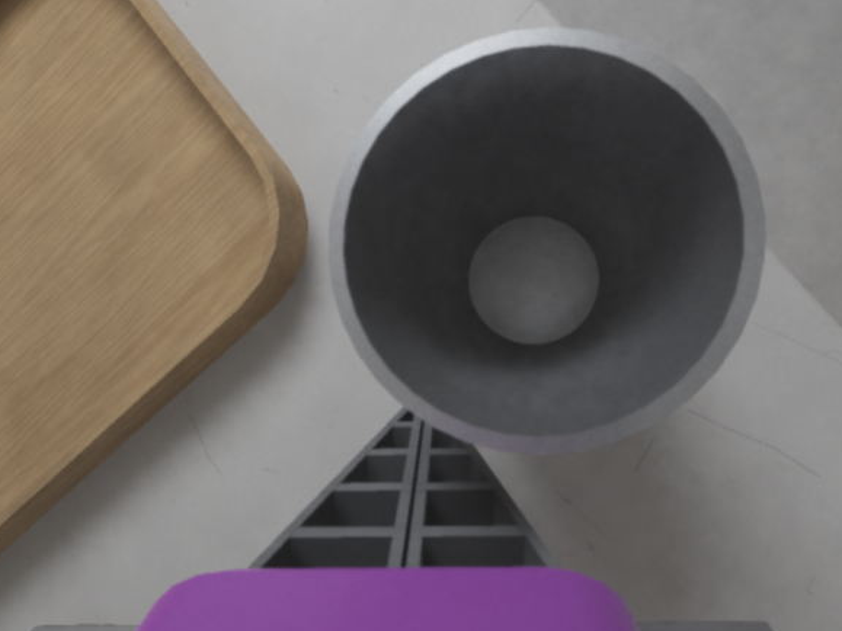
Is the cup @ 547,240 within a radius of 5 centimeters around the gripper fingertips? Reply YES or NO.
NO
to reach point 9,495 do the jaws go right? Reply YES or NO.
NO
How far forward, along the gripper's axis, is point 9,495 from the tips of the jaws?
~1.1 inches
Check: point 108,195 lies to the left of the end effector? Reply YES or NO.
YES
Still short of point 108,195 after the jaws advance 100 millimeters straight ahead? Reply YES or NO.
NO
